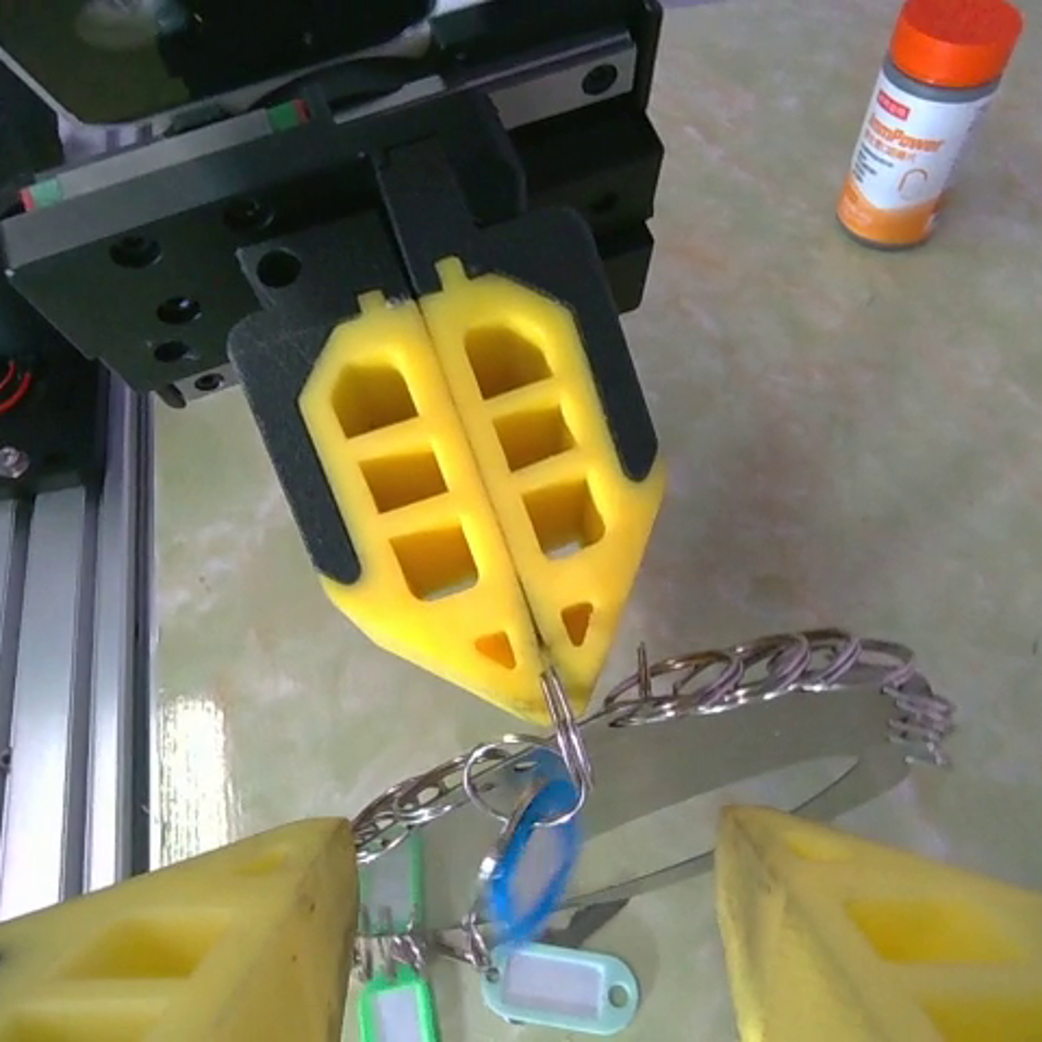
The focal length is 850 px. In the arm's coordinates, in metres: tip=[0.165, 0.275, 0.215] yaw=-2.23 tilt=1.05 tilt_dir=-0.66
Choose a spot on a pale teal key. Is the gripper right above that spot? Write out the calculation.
Pale teal key: pixel (558, 988)
Where the gripper would land: (538, 1022)
Gap right in the picture ≈ 0.007 m
Gap up in the picture ≈ 0.009 m
Picture right, in the arm's axes = (cos(yaw), sin(yaw)) = (cos(-2.23), sin(-2.23)) = (-0.612, -0.790)
Picture up, in the arm's axes = (-sin(yaw), cos(yaw)) = (0.790, -0.612)
Move = gap right × picture right + gap up × picture up = 0.007 × (-0.612, -0.790) + 0.009 × (0.790, -0.612) = (0.003, -0.011) m
New position = tip + move = (0.165, 0.275) + (0.003, -0.011) = (0.168, 0.264) m
Distance to move = √(0.003² + (-0.011)²) = 0.011 m
Lined up (within 0.02 m)? 0.011 < 0.02, so yes
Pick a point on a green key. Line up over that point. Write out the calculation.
Green key: pixel (389, 1010)
Where the gripper would land: (538, 1022)
Gap right in the picture ≈ -0.046 m
Gap up in the picture ≈ 0.004 m
Picture right, in the arm's axes = (cos(yaw), sin(yaw)) = (cos(-2.23), sin(-2.23)) = (-0.612, -0.790)
Picture up, in the arm's axes = (-sin(yaw), cos(yaw)) = (0.790, -0.612)
Move = gap right × picture right + gap up × picture up = -0.046 × (-0.612, -0.790) + 0.004 × (0.790, -0.612) = (0.031, 0.034) m
New position = tip + move = (0.165, 0.275) + (0.031, 0.034) = (0.196, 0.309) m
Distance to move = √(0.031² + 0.034²) = 0.046 m
Lined up already (within 0.02 m)? 0.046 ≥ 0.02, so no
